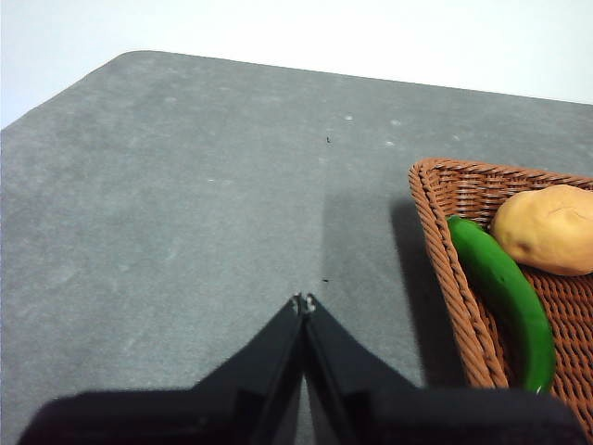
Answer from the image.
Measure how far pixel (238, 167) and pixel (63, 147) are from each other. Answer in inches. Roughly 6.8 in.
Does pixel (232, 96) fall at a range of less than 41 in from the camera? Yes.
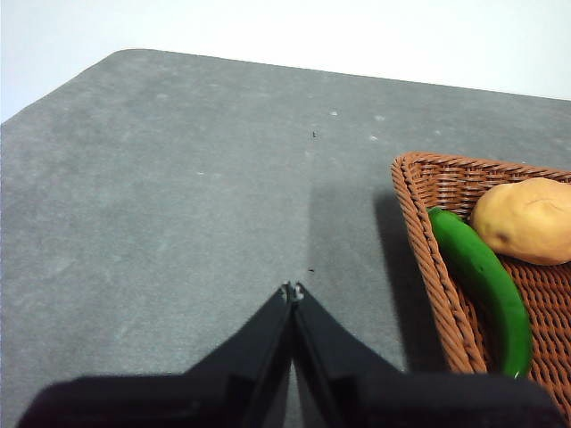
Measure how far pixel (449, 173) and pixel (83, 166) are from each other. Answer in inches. Roughly 13.3 in.
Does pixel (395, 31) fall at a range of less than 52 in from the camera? Yes.
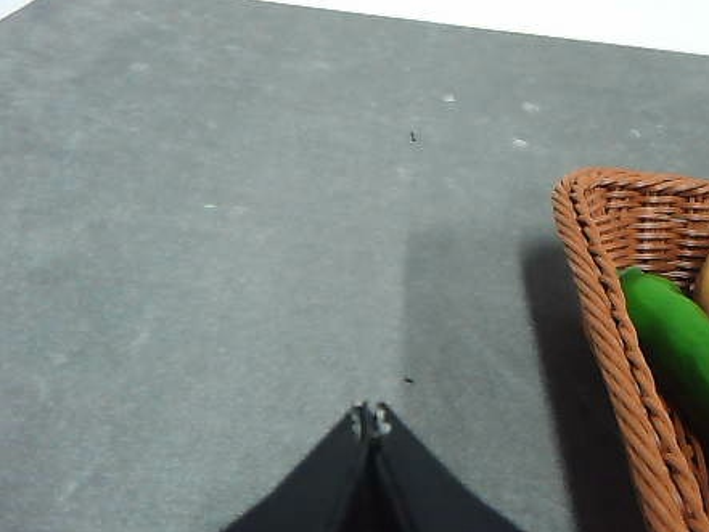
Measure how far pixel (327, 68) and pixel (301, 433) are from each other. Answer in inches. Roughly 15.6 in.
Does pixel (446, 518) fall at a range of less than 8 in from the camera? Yes.
